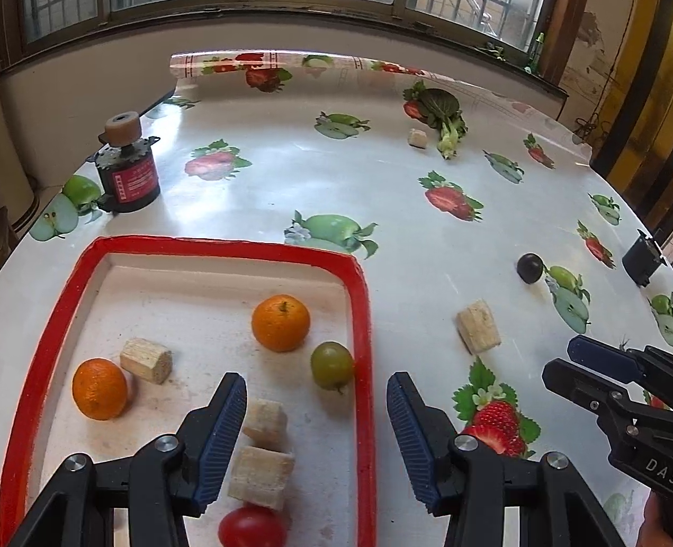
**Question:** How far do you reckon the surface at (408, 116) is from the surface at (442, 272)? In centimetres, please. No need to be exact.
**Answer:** Approximately 35 centimetres.

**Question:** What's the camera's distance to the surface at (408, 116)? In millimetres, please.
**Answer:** Approximately 498 millimetres.

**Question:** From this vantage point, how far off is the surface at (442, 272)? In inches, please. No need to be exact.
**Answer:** Approximately 11 inches.

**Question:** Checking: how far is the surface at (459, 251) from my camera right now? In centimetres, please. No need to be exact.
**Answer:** Approximately 29 centimetres.

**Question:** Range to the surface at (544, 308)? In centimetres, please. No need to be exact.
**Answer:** Approximately 27 centimetres.

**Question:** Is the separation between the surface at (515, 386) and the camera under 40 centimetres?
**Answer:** Yes.

